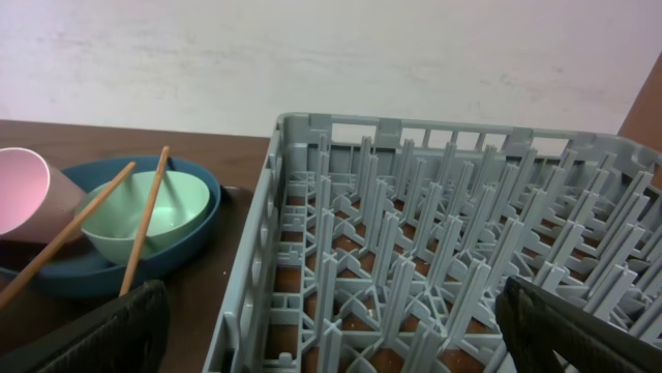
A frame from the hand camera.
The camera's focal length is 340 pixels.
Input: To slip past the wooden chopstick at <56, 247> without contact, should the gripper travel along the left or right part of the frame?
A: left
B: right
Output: B
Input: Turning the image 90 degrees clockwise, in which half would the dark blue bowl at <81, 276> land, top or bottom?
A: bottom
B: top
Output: B
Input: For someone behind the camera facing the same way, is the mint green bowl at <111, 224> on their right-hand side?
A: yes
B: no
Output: B
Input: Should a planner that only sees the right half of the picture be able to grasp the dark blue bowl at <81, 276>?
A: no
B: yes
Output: A
